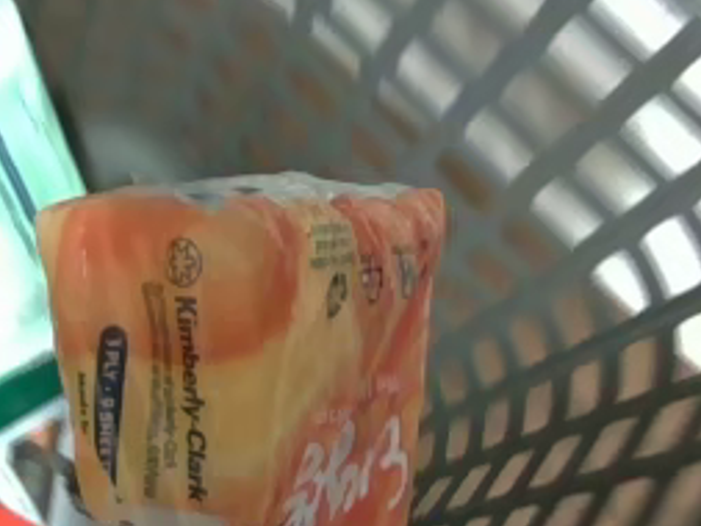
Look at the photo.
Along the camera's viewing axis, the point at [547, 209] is 34 cm out.
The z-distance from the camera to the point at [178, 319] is 8 cm.
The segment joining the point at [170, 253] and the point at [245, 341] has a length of 1 cm.
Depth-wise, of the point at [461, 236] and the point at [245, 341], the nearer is the point at [245, 341].
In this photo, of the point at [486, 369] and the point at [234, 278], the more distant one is the point at [486, 369].
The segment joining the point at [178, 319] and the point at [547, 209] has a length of 27 cm.
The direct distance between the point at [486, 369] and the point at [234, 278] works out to 31 cm.
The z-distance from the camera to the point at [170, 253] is 8 cm.
